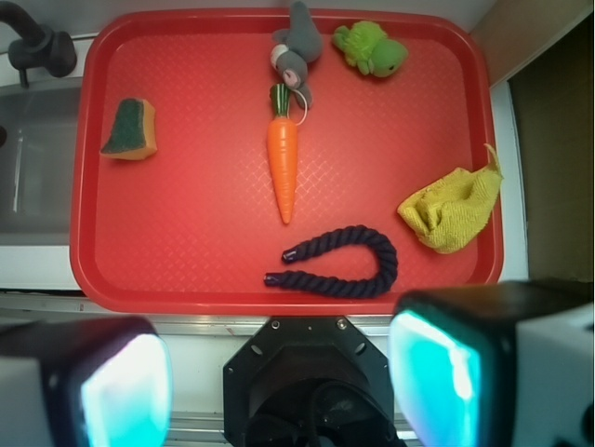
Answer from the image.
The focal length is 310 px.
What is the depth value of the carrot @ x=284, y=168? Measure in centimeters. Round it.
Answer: About 28 cm from the camera.
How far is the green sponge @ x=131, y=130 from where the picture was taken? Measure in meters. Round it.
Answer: Approximately 0.27 m.
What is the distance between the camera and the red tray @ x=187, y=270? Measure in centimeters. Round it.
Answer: The camera is 29 cm from the red tray @ x=187, y=270.
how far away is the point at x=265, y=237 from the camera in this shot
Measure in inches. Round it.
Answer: I'd estimate 12 in.
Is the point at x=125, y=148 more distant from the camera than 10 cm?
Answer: Yes
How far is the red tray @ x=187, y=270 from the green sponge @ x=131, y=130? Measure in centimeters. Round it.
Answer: 14 cm or so.
